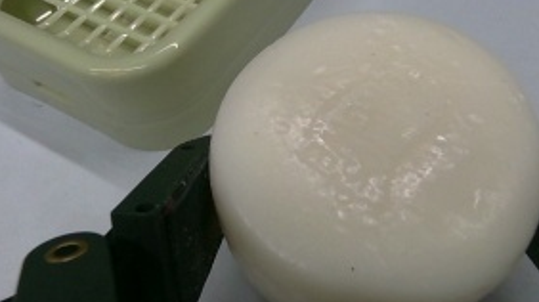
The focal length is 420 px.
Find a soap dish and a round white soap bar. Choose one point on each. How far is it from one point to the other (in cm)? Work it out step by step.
Soap dish: pixel (119, 10), depth: about 14.0 cm
Round white soap bar: pixel (379, 146), depth: about 7.1 cm
Gap across the image: about 9.2 cm
Depth gap = 14.0 - 7.1 = 6.9 cm
Straight-line distance = sqrt(gap across the image^2 + depth gap^2) = sqrt(9.2^2 + 6.9^2) = 11.5 cm
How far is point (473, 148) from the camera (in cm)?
7.1
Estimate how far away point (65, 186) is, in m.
0.123
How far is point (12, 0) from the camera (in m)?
0.135
